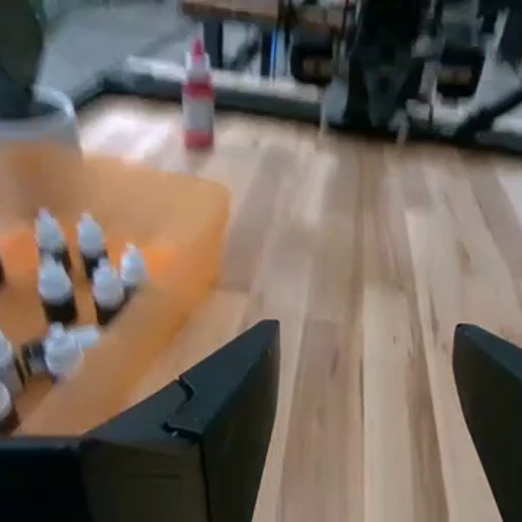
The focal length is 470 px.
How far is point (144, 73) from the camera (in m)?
0.720
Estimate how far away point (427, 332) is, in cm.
32.6
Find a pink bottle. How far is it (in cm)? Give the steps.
Location: (199, 86)
Opposite edges: (198, 39), (198, 150)
Span in the image = 150 - 39 = 111 px
Physical span ≈ 12.1 cm
Distance = focal length × physical span / span in the image = 470 × 12.1 / 111 = 51.2 cm
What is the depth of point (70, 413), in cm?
21.1
